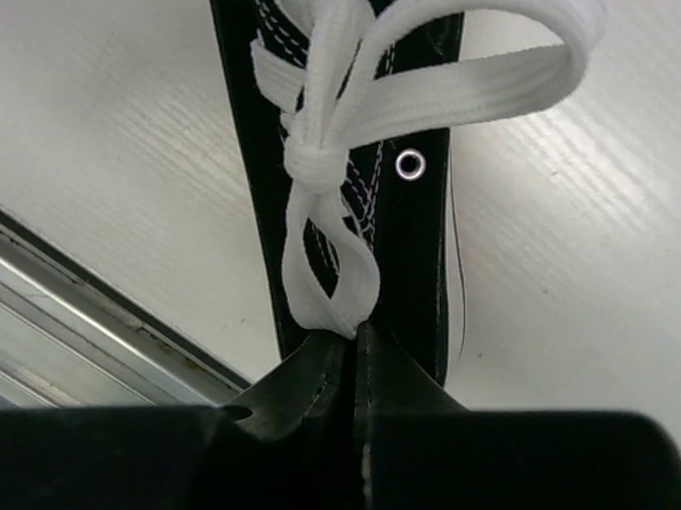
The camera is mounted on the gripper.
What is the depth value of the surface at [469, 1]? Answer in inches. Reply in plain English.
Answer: The surface at [469, 1] appears at a camera distance of 3.7 inches.
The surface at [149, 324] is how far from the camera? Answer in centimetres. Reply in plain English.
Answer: The surface at [149, 324] has a depth from the camera of 23.3 centimetres.
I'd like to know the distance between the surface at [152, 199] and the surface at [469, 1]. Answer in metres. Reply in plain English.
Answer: The Euclidean distance from the surface at [152, 199] to the surface at [469, 1] measures 0.160 metres.
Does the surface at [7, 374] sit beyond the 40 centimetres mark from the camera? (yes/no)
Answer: No
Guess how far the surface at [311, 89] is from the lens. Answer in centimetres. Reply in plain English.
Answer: Measured from the camera, the surface at [311, 89] is 10.3 centimetres away.
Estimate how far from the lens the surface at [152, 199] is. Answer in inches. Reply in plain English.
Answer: The camera is separated from the surface at [152, 199] by 8.5 inches.
